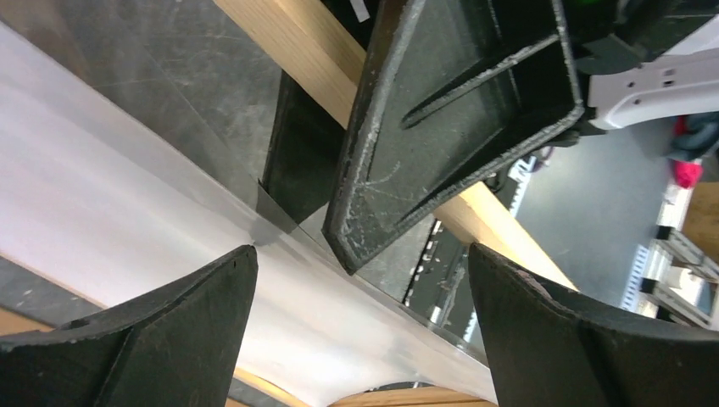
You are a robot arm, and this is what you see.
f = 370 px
**Question:** I need to know which of the surface at <687, 306> and the surface at <501, 112> is farther from the camera.
**Answer:** surface at <687, 306>

**Question:** Measure the surface at <482, 327> to the surface at <625, 326>, straight line. In millimeters, please.
**Answer:** 67

**Question:** How far is the surface at <352, 146> from me, looking through this camera (millimeters)?
**Answer:** 87

**Question:** Camera-to-surface at <625, 326> range (millimeters)?
**Answer:** 66

